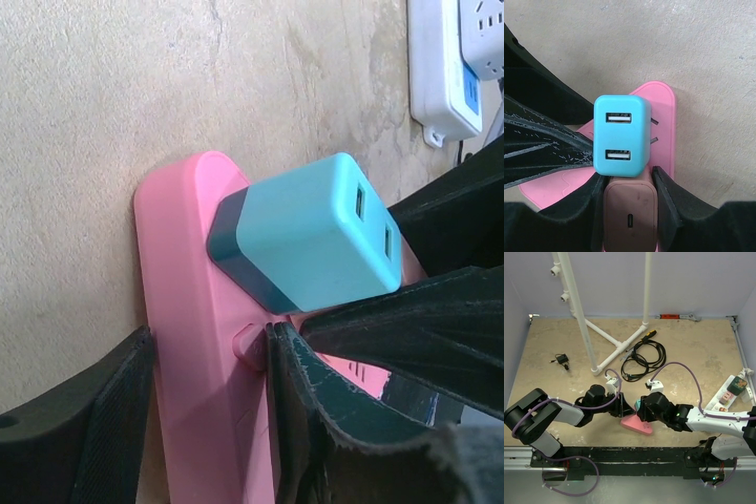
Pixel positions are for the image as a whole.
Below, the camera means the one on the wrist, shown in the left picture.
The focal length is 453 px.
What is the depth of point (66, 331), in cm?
14.1
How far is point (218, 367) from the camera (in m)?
0.132
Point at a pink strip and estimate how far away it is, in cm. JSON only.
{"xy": [192, 315], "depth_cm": 13.7}
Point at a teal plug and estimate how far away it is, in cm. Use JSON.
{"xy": [308, 231], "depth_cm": 11.6}
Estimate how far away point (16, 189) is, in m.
0.132
